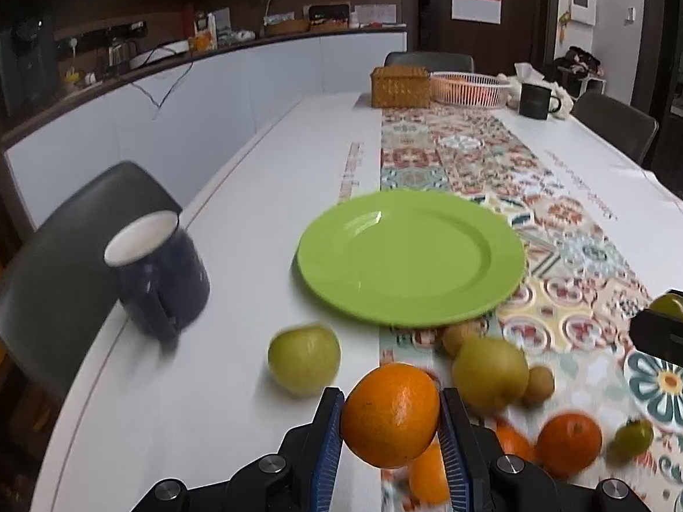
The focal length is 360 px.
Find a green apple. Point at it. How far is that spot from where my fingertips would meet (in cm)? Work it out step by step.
Where the fingertips would meet: at (389, 400), depth ~ 13.1 cm
Green apple: at (304, 358), depth ~ 21.4 cm
Ahead = object depth - fingertip depth = 21.4 - 13.1 = 8.3 cm
Right of the fingertips ~ -5.3 cm
Down from the fingertips ~ -0.3 cm
Distance = sqrt(ahead**2 + right**2 + down**2) = sqrt(8.3**2 + (-5.3)**2 + (-0.3)**2) = 9.9 cm
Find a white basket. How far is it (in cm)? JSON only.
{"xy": [469, 88], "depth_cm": 80.9}
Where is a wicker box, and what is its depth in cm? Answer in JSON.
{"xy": [401, 86], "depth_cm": 79.5}
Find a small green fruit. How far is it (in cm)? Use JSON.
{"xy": [633, 437], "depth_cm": 18.2}
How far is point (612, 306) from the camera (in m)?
0.30
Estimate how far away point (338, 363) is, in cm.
23.4
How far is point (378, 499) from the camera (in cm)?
18.8
